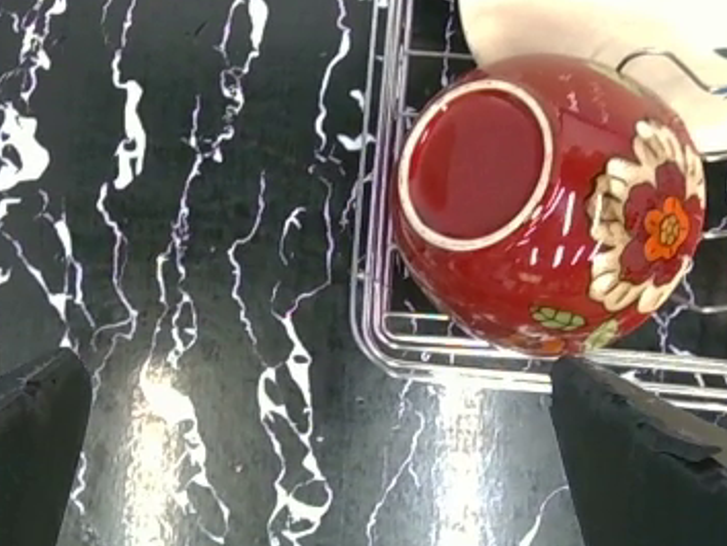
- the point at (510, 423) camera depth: 37.4 centimeters
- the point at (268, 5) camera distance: 38.7 centimeters
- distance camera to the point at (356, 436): 37.0 centimeters
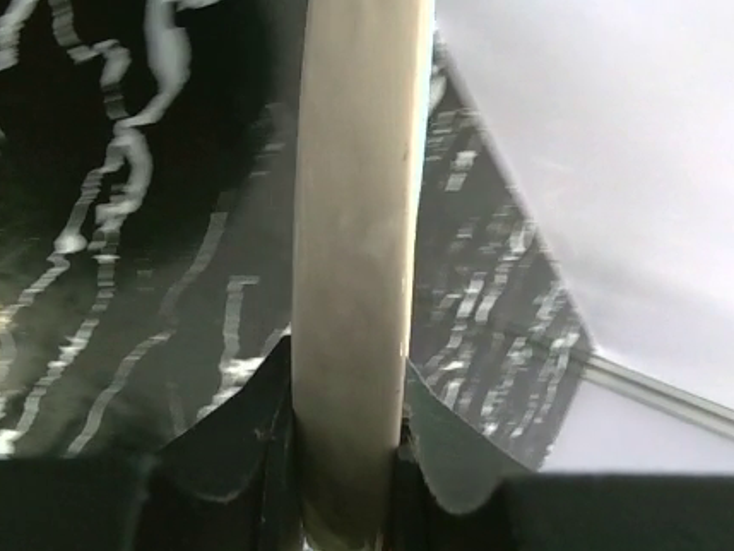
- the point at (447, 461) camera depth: 8.0 centimeters
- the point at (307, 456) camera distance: 9.6 centimeters
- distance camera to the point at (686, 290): 50.7 centimeters
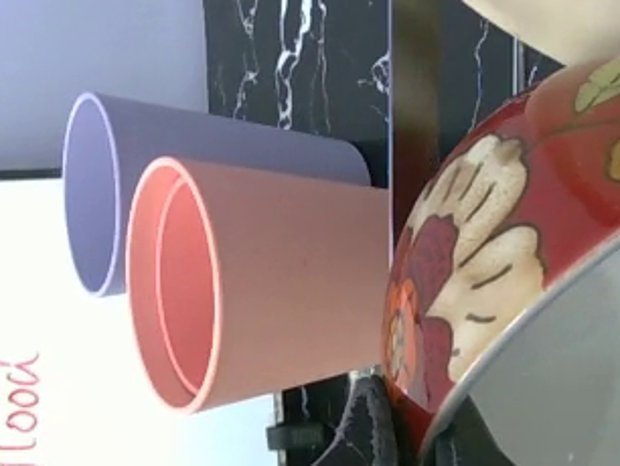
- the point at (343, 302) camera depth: 26.6 centimeters
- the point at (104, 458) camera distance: 44.7 centimeters
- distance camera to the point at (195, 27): 59.8 centimeters
